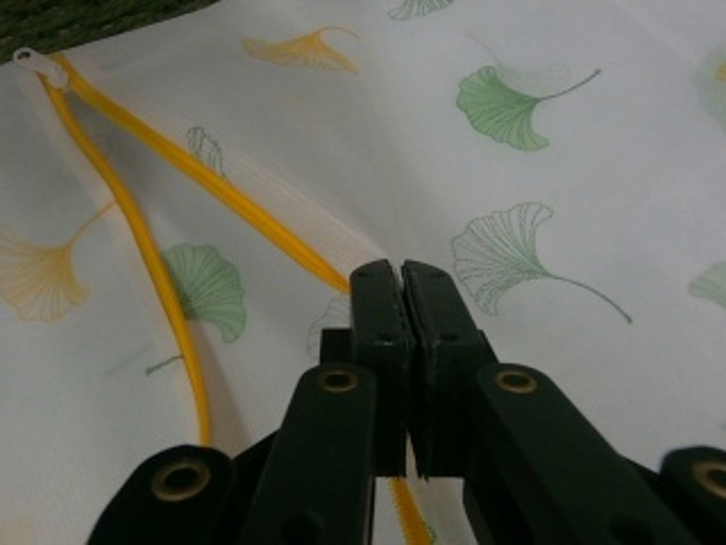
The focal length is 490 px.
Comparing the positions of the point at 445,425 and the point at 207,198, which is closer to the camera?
the point at 445,425

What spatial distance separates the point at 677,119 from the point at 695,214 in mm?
47

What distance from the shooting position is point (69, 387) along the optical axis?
0.564ft

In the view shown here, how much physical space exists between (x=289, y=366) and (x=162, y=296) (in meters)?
0.059

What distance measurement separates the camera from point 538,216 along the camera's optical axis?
0.608 ft

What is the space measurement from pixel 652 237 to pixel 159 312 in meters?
0.181

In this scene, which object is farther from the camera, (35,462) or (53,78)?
(53,78)

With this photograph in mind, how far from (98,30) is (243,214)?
127mm

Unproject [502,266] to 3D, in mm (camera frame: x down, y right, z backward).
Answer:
(-2, 50, -177)

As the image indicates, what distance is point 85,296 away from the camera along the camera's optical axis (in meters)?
0.189

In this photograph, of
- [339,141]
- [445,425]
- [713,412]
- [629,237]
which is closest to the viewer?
[445,425]

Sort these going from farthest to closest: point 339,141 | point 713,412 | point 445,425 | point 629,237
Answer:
1. point 339,141
2. point 629,237
3. point 713,412
4. point 445,425

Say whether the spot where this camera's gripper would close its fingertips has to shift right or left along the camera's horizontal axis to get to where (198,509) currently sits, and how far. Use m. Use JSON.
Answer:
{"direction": "left", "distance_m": 0.024}

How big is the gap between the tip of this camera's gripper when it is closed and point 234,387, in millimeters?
79

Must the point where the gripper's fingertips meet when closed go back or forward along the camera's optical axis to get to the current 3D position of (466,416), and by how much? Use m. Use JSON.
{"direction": "back", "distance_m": 0.035}

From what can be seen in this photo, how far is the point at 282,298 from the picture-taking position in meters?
0.179

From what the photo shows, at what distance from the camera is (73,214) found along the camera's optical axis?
21.1 cm

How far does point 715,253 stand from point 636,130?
2.34 inches

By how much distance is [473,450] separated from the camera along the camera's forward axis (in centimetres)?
7.6

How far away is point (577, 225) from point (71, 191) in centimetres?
21.3

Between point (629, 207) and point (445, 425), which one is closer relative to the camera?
point (445, 425)

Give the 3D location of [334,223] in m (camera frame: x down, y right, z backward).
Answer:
(-0.019, -0.011, -0.192)

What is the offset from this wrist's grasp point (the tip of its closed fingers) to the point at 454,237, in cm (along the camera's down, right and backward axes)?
(-2.0, 2.8, -7.2)

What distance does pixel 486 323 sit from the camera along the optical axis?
0.167 meters

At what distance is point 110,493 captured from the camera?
15.3 centimetres

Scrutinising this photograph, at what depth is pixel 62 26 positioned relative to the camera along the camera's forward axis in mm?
222

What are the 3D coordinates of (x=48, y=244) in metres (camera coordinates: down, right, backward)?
(-0.012, -0.133, -0.205)
